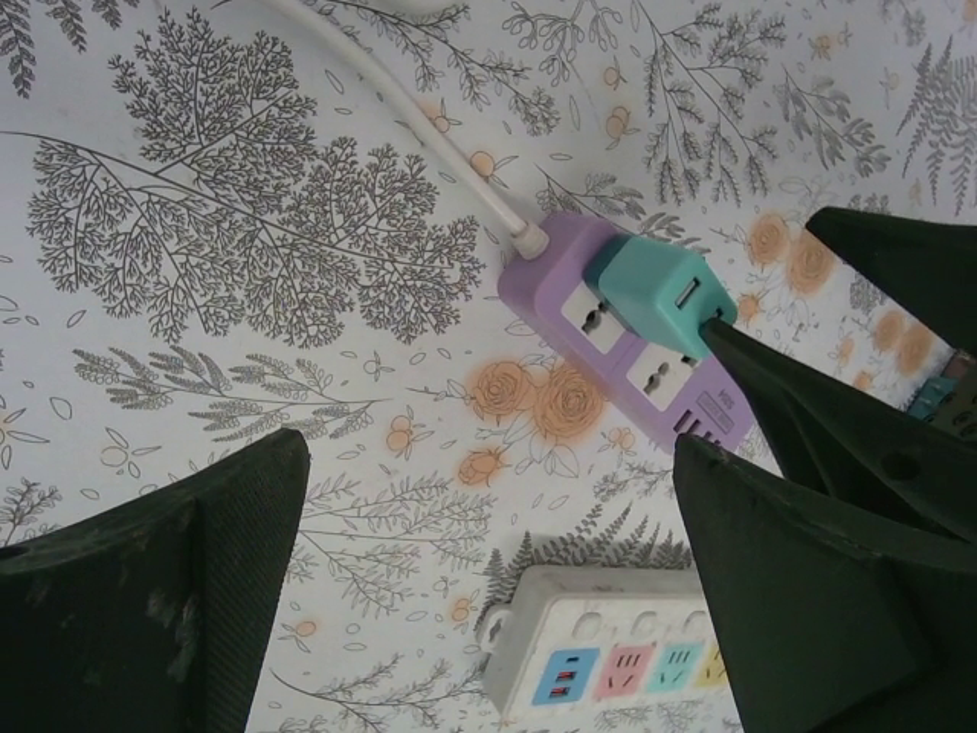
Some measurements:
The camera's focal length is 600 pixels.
Operator: Splitting the image down the middle and listing items per half, on which half's list, right or left, does the teal plug appear?
Robot: right
Operator: Would cropping away the right half of the photo leave the teal plug in it?
Robot: no
Operator: Ranking the objects by how close they appear to the image's bottom edge, closest first, does the white power strip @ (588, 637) rank above the teal plug?
Robot: yes
Operator: I want to add a text label beside the white power strip on its side facing the gripper. Should it go to the right or left of the white power strip?
Robot: left
Operator: Which direction, right or left, would the white power strip travel in this view if relocated farther from the gripper on the same side?
Robot: right
